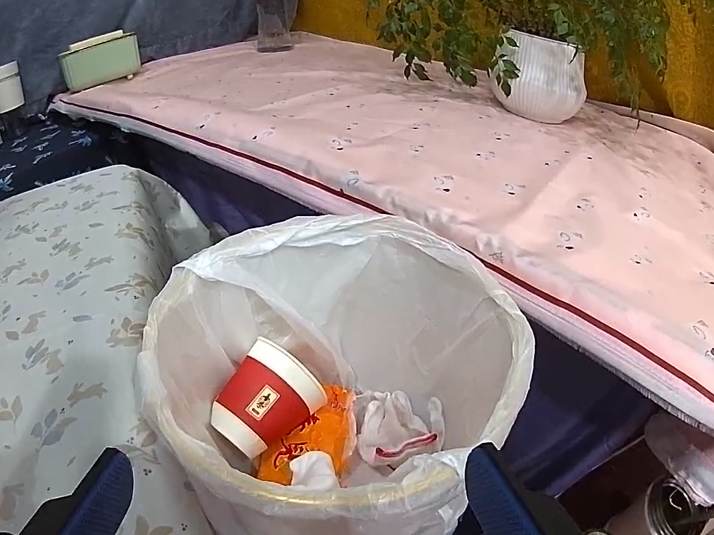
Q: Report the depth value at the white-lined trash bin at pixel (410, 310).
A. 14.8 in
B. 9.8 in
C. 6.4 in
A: A
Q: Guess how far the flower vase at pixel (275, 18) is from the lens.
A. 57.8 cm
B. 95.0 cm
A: B
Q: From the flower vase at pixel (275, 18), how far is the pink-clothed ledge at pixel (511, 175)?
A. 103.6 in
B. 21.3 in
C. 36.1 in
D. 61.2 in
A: C
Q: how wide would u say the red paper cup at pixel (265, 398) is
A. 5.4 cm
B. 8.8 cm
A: B
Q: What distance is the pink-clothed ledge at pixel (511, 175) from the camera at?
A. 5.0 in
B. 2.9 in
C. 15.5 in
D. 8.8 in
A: C
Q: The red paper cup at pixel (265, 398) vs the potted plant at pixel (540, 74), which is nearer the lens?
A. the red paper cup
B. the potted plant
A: A
